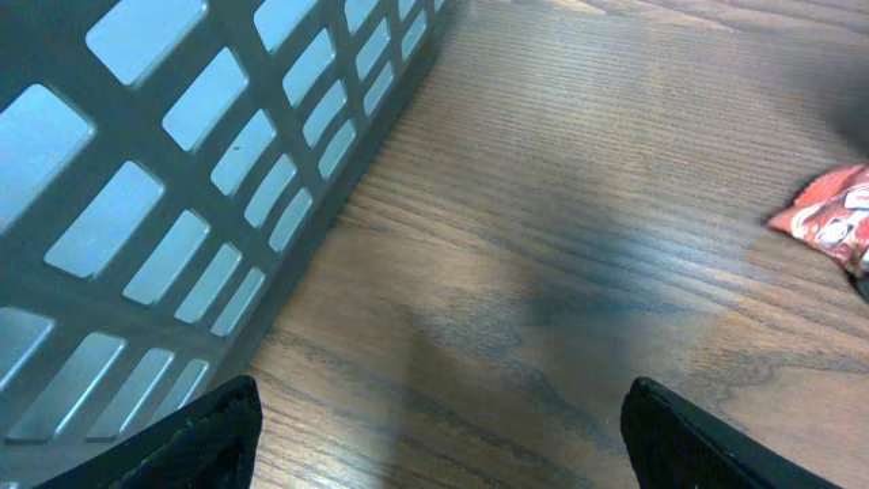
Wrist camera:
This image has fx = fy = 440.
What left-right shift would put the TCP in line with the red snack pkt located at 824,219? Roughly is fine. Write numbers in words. One hundred seventy-four millimetres to the right.
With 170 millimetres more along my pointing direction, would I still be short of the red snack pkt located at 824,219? No.
